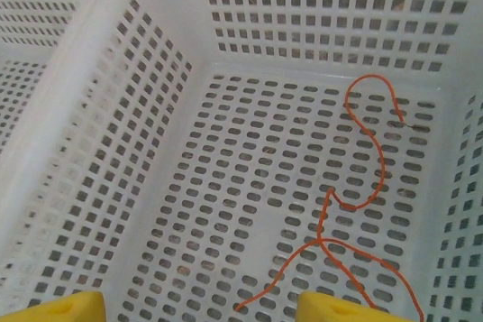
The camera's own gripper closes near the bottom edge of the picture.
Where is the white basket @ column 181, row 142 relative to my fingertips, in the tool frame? left: 0.016 m, then down: 0.030 m, then forward: 0.205 m
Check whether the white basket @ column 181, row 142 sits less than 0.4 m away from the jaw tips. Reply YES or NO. YES
